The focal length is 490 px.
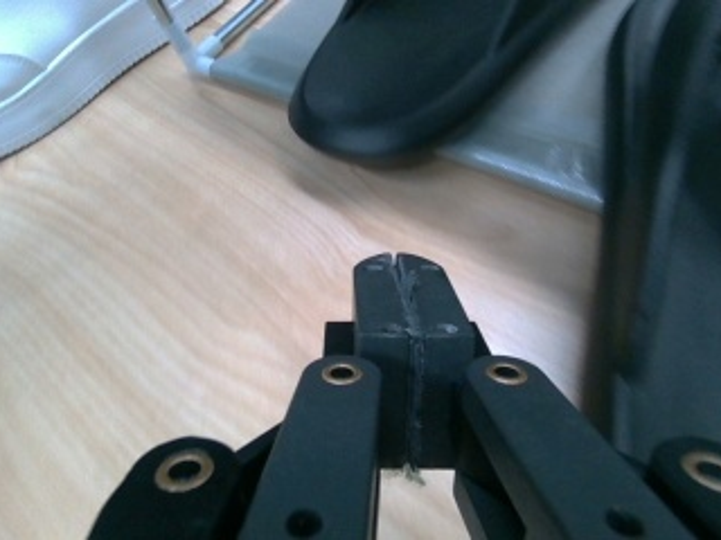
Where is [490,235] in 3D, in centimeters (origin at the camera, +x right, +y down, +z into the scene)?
(5.3, -1.4, 20.1)

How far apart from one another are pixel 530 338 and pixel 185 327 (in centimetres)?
14.2

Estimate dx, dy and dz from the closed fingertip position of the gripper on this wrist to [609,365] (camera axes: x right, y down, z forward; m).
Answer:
(0.074, 0.025, 0.049)

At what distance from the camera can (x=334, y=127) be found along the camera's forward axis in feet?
0.666

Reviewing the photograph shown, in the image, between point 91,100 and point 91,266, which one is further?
point 91,100

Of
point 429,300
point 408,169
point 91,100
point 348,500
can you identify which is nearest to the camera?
point 348,500

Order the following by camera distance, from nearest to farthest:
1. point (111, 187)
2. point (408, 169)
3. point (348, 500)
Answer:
point (348, 500), point (408, 169), point (111, 187)

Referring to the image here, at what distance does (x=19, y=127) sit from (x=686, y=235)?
36.9 cm

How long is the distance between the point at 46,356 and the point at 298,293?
12.3cm

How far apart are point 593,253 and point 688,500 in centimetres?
14.9

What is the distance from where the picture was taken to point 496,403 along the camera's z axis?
6.5 cm

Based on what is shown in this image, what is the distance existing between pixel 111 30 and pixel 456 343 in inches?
13.45

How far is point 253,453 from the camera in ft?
0.212

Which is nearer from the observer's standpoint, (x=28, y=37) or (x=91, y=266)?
(x=91, y=266)

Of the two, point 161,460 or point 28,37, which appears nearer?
point 161,460

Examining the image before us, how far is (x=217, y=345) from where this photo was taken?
0.671ft

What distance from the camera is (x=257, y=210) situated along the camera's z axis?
239mm

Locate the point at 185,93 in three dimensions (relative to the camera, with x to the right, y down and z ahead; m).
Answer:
(-0.110, -0.111, 0.306)

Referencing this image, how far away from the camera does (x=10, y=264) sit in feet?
0.858

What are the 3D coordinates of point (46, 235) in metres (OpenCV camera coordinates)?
(-0.174, -0.019, 0.268)

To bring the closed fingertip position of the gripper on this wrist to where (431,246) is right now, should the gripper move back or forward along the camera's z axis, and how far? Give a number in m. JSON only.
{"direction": "forward", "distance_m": 0.093}

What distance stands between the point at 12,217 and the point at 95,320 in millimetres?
112

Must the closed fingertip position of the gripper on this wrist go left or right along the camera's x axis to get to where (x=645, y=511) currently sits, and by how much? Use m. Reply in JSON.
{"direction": "right", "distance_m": 0.020}

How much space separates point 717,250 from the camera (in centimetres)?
17.4

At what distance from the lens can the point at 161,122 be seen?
0.296m

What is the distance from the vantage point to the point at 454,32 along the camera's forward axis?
215 mm

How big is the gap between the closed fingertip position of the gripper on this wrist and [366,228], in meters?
0.108
